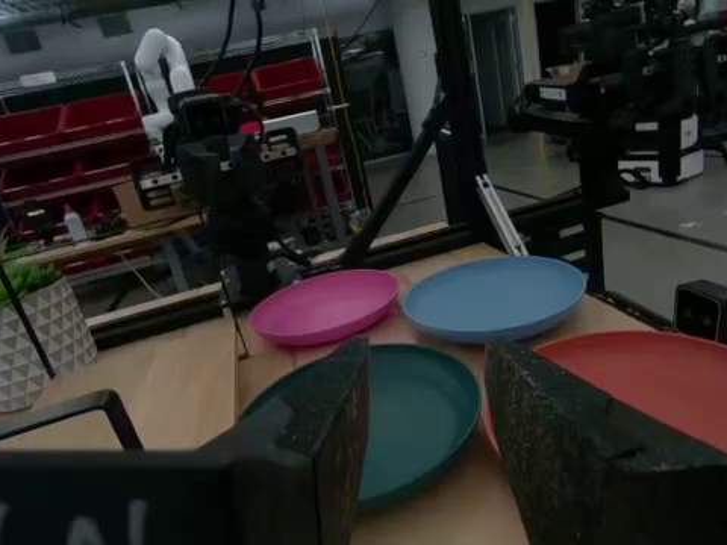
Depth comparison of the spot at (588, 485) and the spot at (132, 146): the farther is the spot at (132, 146).
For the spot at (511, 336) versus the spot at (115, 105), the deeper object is the spot at (115, 105).
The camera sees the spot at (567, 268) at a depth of fifty-six centimetres.
